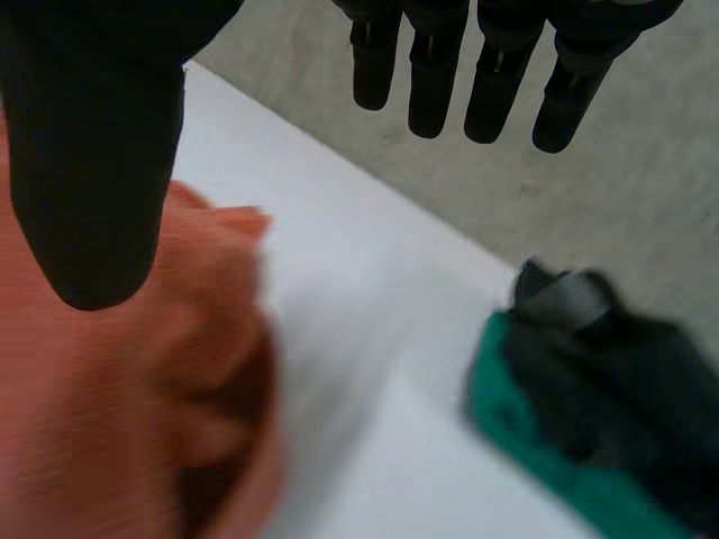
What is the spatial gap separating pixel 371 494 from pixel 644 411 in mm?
166

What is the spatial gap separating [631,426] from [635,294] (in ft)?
1.497

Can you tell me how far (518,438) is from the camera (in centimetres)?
29.8

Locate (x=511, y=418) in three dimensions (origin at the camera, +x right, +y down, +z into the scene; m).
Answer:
(0.106, 0.103, 0.299)

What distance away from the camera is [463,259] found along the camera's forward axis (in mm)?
598

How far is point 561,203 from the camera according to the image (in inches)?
24.58

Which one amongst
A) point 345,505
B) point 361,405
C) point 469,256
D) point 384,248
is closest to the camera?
point 345,505

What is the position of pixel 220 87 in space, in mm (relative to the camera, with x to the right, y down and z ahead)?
(-203, -269, 662)

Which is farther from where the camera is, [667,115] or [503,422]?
[667,115]

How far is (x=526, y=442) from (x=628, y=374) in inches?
3.24

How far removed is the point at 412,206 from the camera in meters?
0.673

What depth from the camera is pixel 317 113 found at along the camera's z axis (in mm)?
677

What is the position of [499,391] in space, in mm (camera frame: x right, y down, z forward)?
(99, 86, 304)

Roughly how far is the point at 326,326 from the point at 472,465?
140 millimetres

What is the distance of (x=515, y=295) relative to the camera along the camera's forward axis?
1.350ft

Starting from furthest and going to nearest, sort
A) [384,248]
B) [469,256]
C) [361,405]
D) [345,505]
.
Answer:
[469,256] → [384,248] → [361,405] → [345,505]

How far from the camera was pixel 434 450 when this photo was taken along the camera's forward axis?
0.956 ft

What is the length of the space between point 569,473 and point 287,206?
334mm

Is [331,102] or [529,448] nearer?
[529,448]

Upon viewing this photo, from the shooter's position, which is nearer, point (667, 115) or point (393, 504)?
point (393, 504)

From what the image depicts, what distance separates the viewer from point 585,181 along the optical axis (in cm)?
60.4

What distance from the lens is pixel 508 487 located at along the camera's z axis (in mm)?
297

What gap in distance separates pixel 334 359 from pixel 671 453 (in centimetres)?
21.2
